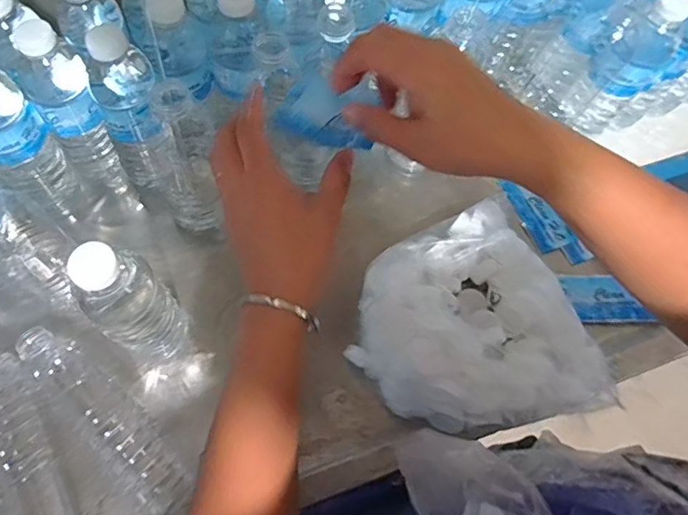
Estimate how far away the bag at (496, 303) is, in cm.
49.2
